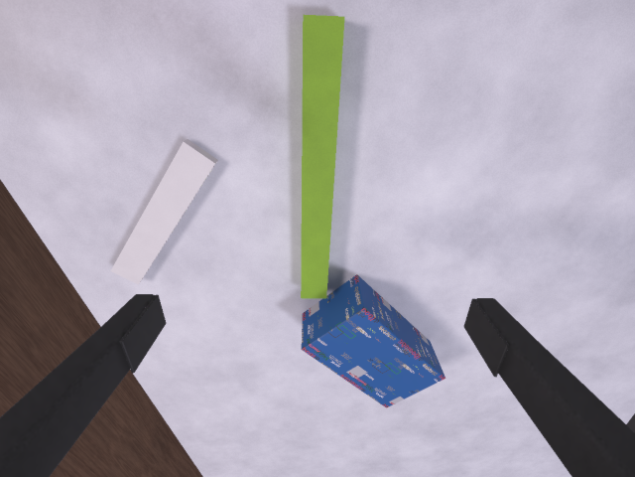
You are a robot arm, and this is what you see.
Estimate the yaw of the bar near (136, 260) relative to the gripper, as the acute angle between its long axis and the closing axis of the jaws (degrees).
approx. 52 deg
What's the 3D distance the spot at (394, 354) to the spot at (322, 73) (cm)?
approx. 22 centimeters
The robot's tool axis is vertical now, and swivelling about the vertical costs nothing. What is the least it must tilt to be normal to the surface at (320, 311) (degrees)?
approx. 90 deg
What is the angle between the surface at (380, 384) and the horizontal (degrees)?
approx. 0 deg
